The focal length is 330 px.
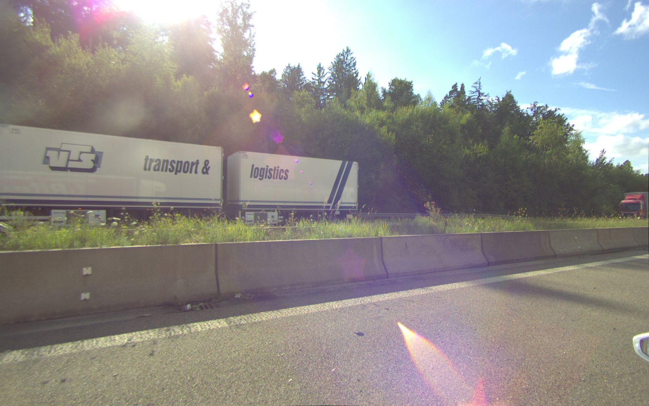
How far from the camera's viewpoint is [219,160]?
1652 cm

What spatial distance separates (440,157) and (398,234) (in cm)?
3220

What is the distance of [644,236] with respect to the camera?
50.0 ft

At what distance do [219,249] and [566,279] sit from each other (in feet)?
22.6

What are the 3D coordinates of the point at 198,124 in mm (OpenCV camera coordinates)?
(-9467, -5690, 24458)

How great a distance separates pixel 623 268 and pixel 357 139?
27.6m

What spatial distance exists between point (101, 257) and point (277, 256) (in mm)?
2662

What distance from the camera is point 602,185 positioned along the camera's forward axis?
66655 mm

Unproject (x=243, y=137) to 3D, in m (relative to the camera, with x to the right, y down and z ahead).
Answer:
(-6.74, -5.29, 26.92)

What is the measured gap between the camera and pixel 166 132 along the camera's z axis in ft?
77.3

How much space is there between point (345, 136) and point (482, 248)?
2423 centimetres

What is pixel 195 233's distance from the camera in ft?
19.8

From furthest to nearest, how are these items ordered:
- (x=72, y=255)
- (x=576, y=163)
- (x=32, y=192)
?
1. (x=576, y=163)
2. (x=32, y=192)
3. (x=72, y=255)

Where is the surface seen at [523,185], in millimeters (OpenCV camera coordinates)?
(28574, -2792, 48413)

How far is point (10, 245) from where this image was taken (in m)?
4.52

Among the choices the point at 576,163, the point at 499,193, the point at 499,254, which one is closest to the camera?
the point at 499,254

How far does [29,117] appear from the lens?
18844 millimetres

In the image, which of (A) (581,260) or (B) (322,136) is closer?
(A) (581,260)

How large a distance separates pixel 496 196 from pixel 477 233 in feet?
139

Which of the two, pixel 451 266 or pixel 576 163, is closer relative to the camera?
pixel 451 266

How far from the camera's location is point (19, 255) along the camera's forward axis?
4.25 meters

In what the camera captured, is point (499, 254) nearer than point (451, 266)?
No

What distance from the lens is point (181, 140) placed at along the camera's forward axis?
77.7ft
